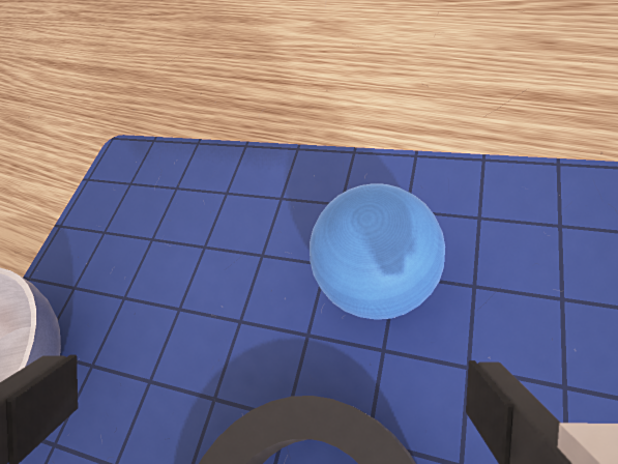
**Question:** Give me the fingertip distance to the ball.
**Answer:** 0.077 m

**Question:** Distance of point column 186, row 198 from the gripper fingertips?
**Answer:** 0.211 m

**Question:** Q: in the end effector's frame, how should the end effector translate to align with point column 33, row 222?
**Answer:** left: 0.209 m, up: 0.022 m

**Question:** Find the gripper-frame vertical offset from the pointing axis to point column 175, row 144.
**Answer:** up: 0.083 m

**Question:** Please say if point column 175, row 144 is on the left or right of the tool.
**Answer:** left

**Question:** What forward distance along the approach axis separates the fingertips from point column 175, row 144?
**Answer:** 0.224 m

